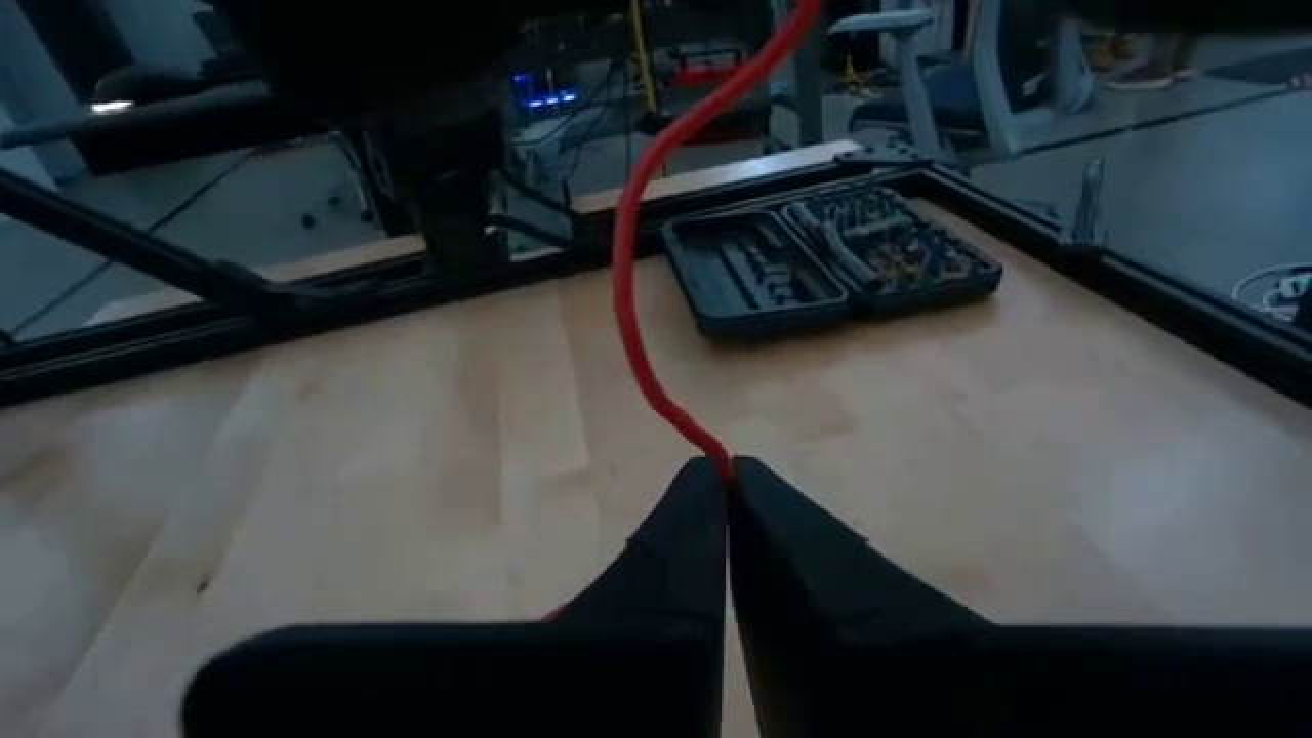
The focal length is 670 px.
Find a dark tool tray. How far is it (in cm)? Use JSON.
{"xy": [763, 294], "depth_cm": 40.8}
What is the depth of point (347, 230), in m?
3.04
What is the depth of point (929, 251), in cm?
40.8
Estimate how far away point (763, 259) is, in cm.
45.1
